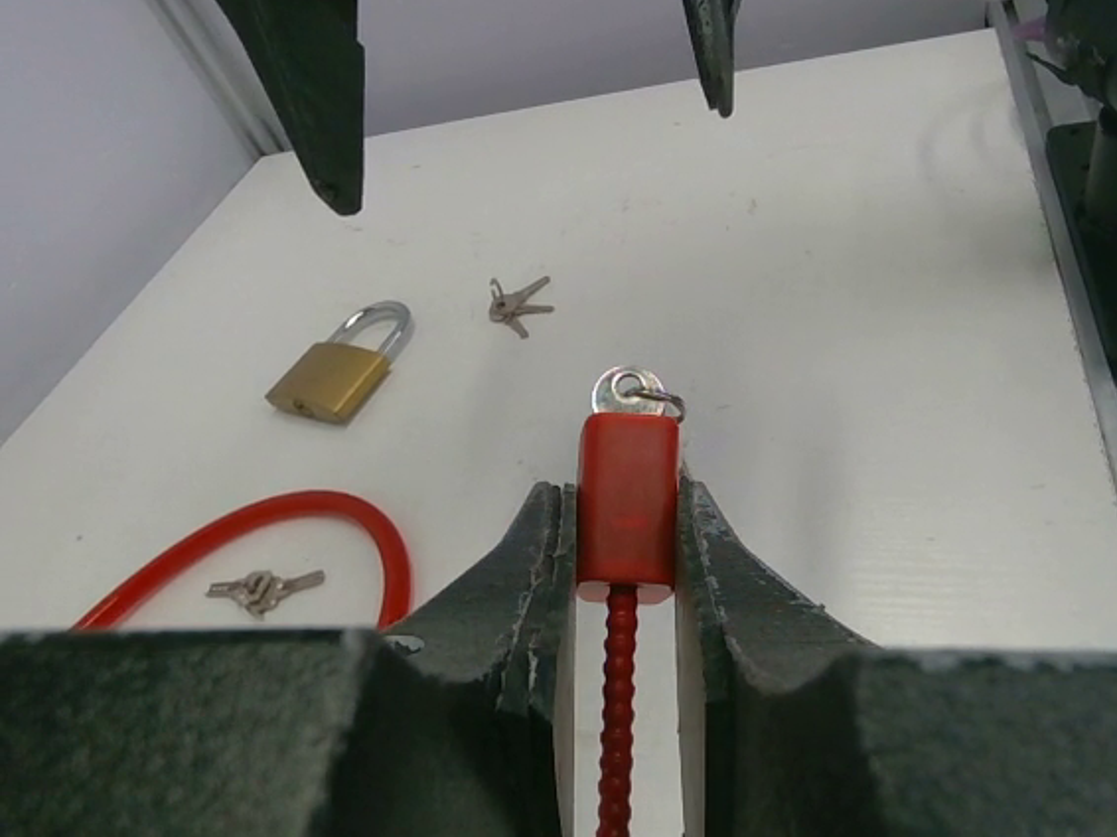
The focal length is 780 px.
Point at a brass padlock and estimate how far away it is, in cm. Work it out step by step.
Location: (330, 381)
Edge pixels: (298, 416), (405, 308)
Apparent span = sqrt((405 - 298)^2 + (416 - 308)^2) = 152 px
Actual span: about 10.1 cm
Distance from the camera = focal length * actual span / apparent span = 780 * 10.1 / 152 = 51.8 cm
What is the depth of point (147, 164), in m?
0.71
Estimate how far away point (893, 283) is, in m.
0.42
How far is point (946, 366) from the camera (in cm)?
37.6
